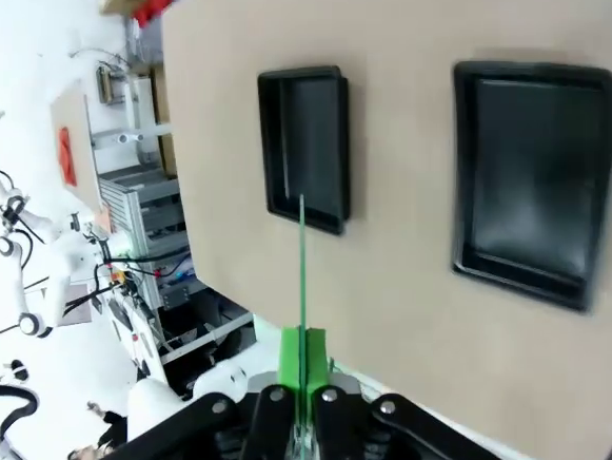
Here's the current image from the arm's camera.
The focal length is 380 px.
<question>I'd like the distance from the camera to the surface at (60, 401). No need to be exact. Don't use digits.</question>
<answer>Two thousand five hundred twenty-five millimetres</answer>
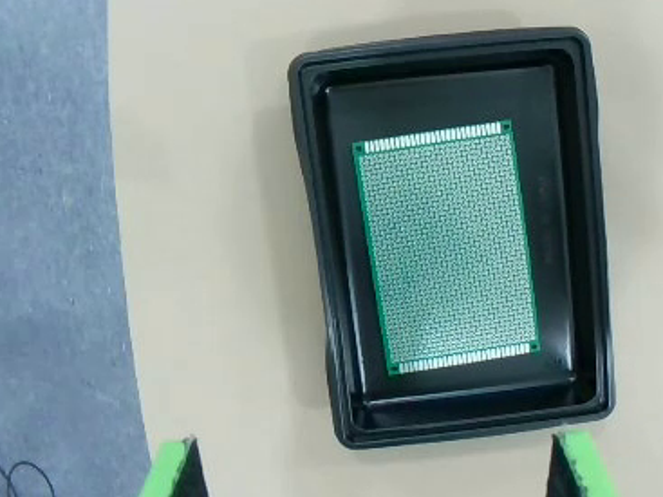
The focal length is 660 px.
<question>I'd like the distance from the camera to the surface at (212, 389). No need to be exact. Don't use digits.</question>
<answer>Three hundred forty-three millimetres</answer>
